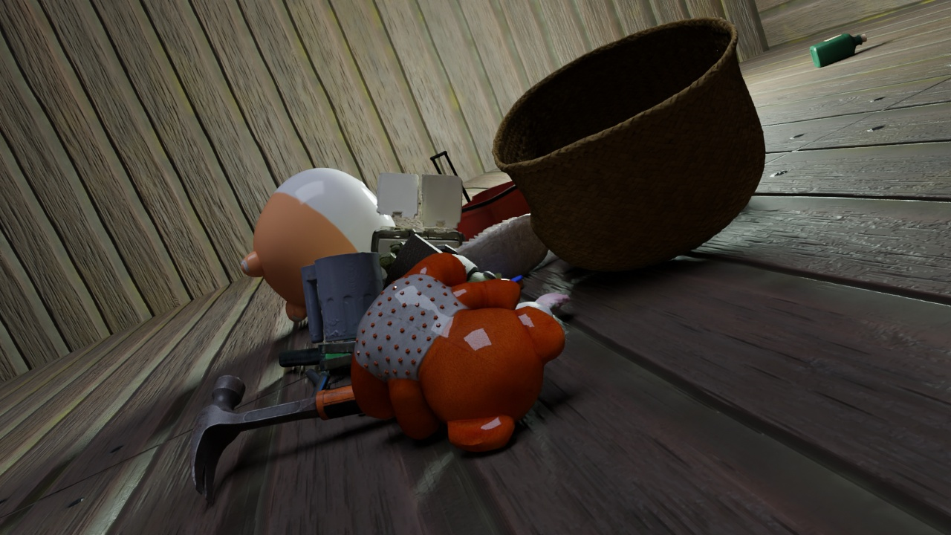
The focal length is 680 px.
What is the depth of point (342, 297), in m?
0.833
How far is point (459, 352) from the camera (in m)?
0.527
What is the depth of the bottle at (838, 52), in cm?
184.5
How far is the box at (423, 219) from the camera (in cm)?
103.5
